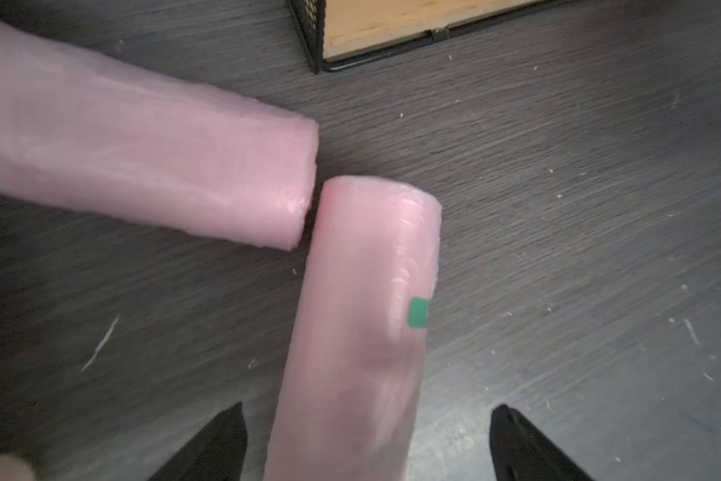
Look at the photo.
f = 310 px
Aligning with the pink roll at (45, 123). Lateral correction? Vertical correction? left 9.1 cm, then up 8.0 cm
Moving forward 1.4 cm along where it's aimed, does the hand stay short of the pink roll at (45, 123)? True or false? true
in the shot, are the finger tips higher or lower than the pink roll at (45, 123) lower
